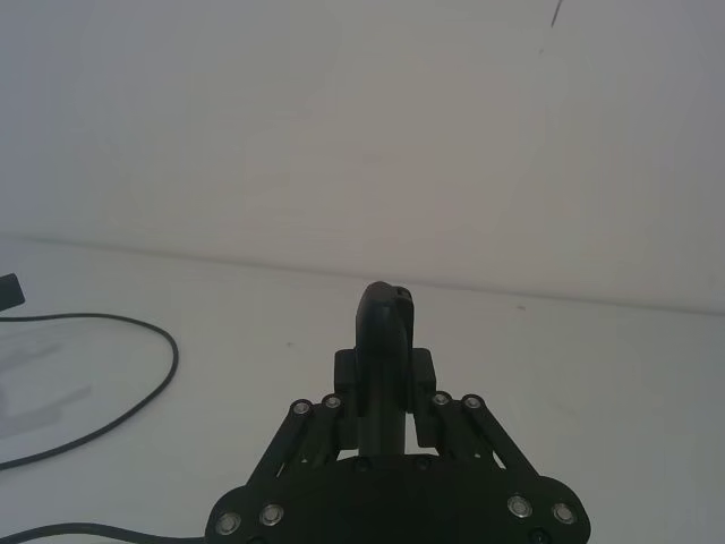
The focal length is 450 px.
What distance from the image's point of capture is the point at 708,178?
43.5 centimetres

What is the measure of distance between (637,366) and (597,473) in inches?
5.62

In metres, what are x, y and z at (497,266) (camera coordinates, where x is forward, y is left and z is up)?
(0.515, -0.159, 0.006)

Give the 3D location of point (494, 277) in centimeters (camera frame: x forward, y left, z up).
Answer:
(51.9, -15.6, -0.5)

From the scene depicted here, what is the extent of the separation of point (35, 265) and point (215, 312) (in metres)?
0.263

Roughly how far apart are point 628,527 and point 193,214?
0.517 metres

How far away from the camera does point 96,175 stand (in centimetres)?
54.6

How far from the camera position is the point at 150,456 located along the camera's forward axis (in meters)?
0.309

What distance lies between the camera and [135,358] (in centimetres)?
39.5

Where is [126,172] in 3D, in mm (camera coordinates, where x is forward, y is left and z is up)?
(538, 284, 121)

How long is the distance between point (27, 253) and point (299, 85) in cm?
41.2

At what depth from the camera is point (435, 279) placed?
53.3 centimetres

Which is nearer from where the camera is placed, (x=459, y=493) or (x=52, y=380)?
(x=459, y=493)

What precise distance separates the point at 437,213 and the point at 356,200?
93 mm

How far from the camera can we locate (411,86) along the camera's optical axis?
440 mm

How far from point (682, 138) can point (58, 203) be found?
2.354 ft

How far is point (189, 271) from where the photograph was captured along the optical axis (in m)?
0.531

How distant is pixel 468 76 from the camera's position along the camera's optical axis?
0.428 meters

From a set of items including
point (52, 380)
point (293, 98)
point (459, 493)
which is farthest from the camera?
point (293, 98)

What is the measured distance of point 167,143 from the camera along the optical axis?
1.679 ft

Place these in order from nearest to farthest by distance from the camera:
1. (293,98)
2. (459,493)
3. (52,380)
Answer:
(459,493) < (52,380) < (293,98)

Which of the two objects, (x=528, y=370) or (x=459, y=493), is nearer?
(x=459, y=493)
